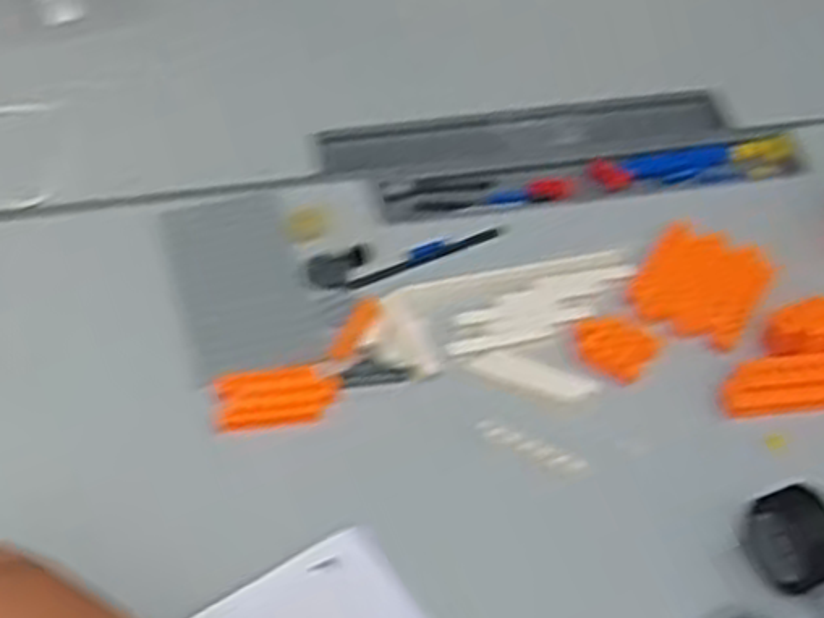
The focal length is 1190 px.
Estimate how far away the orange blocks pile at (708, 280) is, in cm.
59.9
